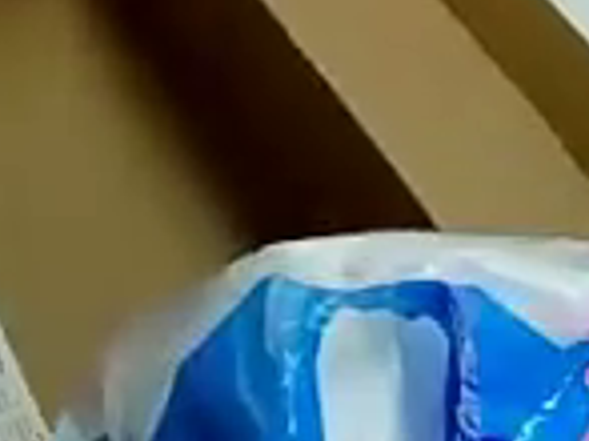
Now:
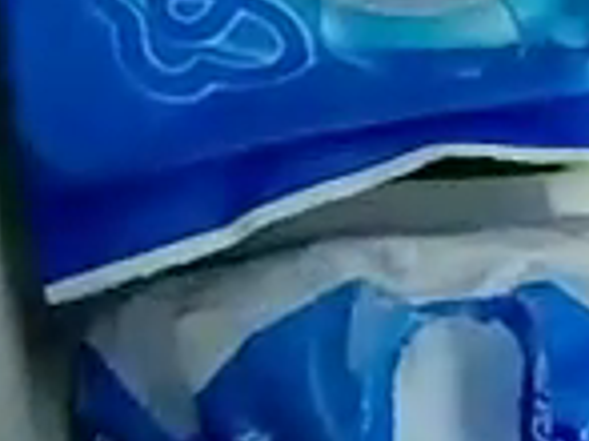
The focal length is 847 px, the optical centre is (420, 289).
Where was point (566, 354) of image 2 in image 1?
moved
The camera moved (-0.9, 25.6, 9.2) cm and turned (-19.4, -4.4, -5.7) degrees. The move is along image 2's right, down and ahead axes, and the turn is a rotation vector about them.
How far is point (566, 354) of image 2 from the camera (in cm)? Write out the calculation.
In image 1: it moved, so can't triangulate
Depth by eye ≈ 10.3 cm
